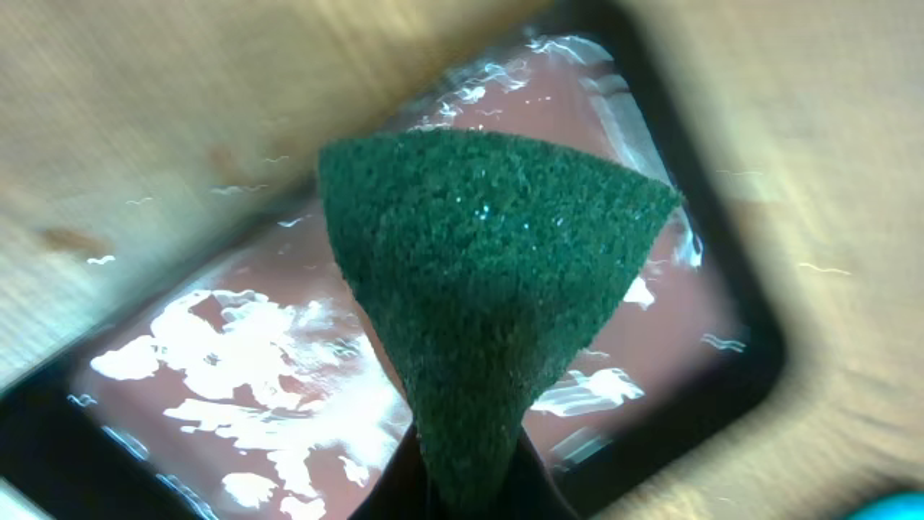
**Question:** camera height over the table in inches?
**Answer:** 7.7 in

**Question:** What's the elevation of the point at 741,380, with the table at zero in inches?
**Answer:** 1.1 in

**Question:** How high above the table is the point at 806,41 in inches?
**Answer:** 0.0 in

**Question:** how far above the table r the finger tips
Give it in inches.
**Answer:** 4.4 in

